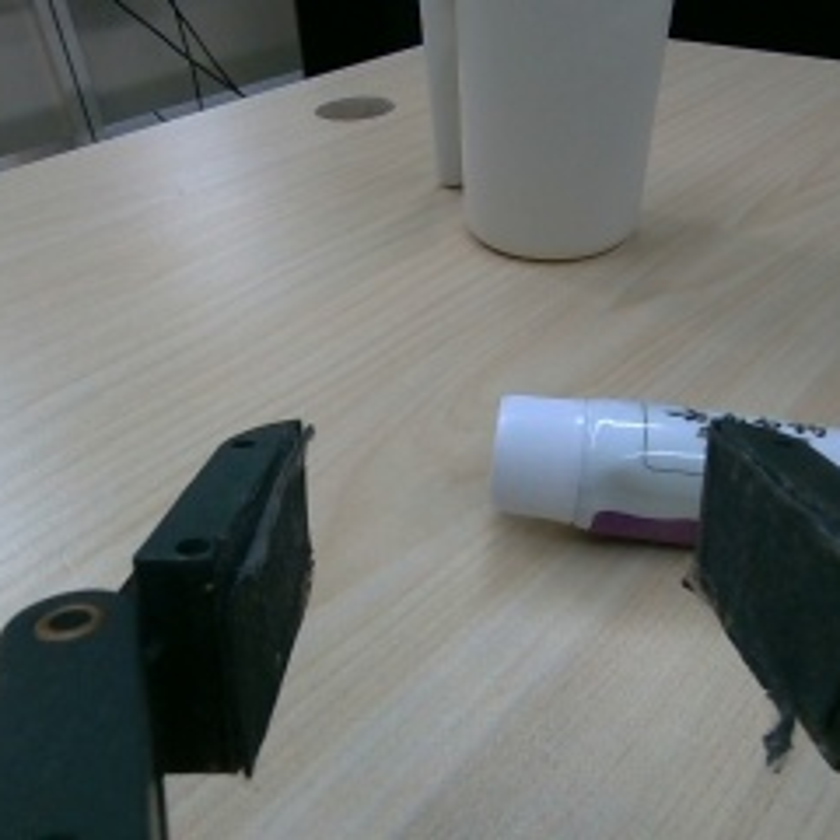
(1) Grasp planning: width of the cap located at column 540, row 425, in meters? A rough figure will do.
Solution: 0.02 m
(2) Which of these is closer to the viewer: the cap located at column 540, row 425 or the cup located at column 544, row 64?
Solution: the cap
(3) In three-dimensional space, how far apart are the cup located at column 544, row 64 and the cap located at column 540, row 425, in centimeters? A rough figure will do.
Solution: 14 cm
